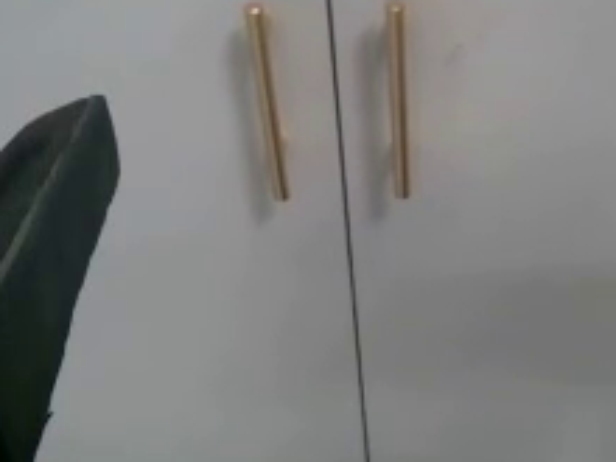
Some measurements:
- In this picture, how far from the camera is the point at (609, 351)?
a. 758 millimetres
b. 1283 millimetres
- a
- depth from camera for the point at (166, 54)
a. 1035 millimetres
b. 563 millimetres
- b
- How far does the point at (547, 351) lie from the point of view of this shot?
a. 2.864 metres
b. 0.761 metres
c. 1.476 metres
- b
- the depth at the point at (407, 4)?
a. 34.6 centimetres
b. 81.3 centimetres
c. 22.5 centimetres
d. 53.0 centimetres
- d
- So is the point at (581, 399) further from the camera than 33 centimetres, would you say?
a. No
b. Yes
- b
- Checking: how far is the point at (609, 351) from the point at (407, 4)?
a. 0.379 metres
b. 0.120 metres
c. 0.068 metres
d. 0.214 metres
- a
